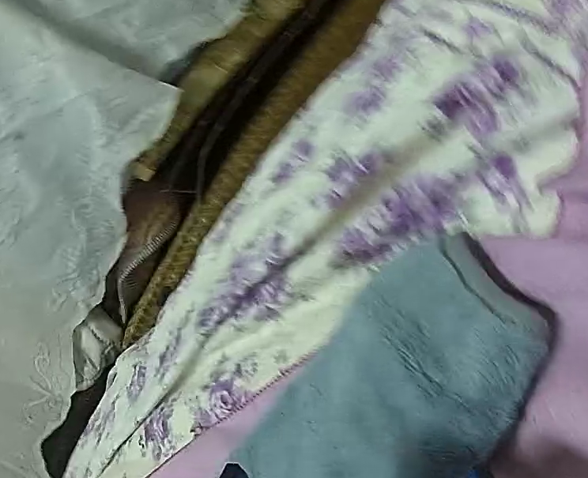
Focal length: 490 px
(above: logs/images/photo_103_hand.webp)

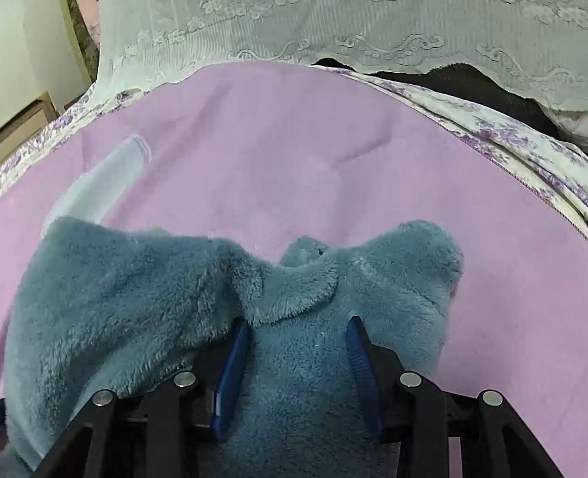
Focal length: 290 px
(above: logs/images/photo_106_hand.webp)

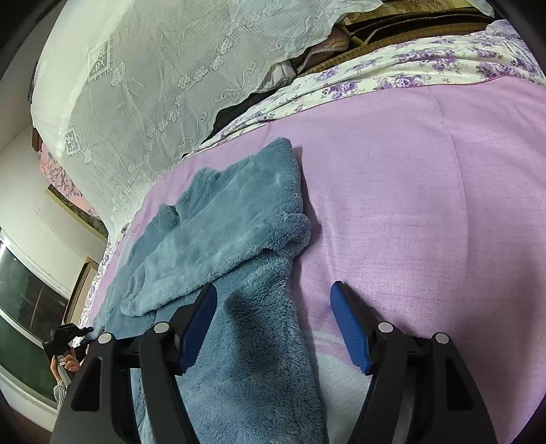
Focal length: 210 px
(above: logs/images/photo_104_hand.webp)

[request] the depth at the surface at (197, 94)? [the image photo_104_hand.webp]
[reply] Roughly 19.5 inches from the viewpoint.
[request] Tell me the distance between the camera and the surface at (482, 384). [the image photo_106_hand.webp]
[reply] It's roughly 4.1 inches from the lens.
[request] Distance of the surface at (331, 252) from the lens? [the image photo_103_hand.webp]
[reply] 9.4 inches from the camera.
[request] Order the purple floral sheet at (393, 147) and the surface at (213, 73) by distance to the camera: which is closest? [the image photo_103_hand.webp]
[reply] The purple floral sheet at (393, 147) is closer.
